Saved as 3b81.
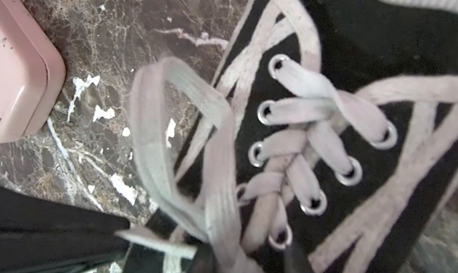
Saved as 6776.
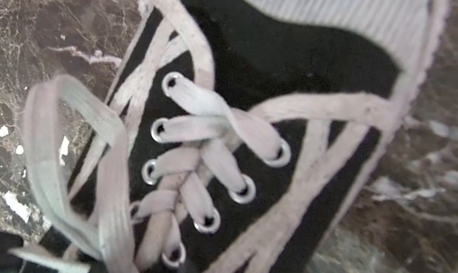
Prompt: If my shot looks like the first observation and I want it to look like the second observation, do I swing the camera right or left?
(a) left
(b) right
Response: (b) right

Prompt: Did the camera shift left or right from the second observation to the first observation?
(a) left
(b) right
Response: (a) left

